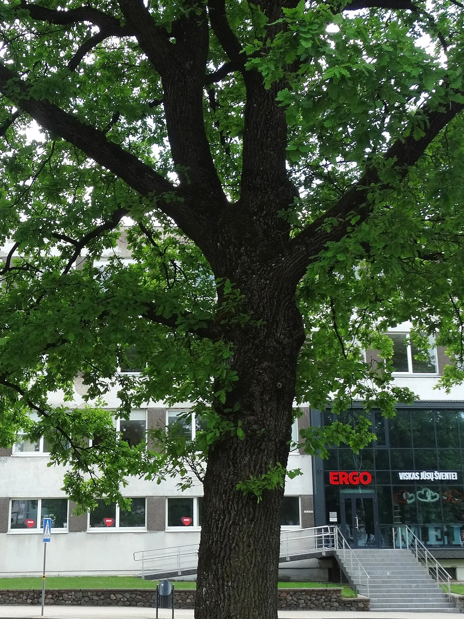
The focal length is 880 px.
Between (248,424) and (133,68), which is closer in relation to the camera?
(248,424)

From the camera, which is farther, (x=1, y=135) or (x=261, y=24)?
(x=1, y=135)

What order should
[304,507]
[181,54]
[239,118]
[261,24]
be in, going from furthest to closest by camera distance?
[304,507], [239,118], [181,54], [261,24]

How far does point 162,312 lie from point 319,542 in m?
24.2

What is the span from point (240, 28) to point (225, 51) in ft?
2.75

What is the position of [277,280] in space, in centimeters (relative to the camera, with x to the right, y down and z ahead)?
(45, -29, 878)

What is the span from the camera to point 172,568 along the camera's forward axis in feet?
105

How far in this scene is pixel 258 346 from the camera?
874cm

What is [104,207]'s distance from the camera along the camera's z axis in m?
11.3

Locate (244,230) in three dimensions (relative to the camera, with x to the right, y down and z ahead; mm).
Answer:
(133, -822, 9135)

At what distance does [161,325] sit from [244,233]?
1.60 meters

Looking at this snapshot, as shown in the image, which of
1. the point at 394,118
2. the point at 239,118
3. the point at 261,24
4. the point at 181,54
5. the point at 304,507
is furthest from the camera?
the point at 304,507

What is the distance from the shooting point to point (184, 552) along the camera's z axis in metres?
32.9

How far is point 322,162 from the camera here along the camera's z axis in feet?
36.8

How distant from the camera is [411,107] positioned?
7.25 meters

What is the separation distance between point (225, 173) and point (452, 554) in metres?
24.2

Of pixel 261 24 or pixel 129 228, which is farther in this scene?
pixel 129 228

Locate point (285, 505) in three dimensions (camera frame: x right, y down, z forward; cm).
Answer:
(200, 739, 3395)

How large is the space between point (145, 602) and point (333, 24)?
2279 cm

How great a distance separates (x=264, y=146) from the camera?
31.1 ft

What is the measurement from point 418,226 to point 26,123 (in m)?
7.31

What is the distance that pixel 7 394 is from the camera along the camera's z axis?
1160 cm

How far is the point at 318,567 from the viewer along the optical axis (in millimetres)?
31253
